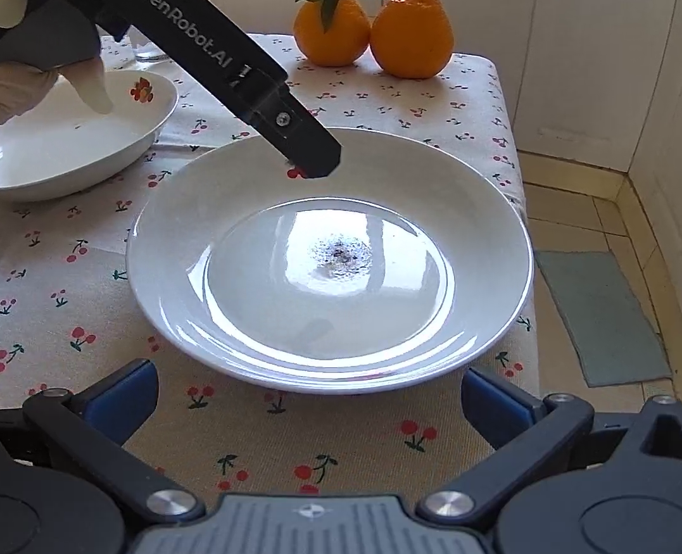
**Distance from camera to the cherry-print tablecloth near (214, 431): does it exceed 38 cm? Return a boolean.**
False

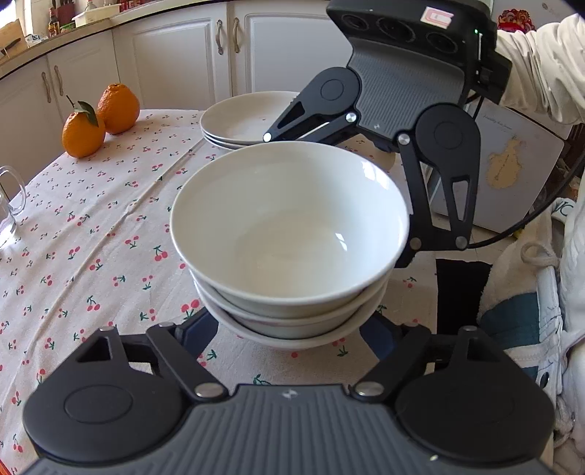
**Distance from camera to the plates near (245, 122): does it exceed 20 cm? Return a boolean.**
True

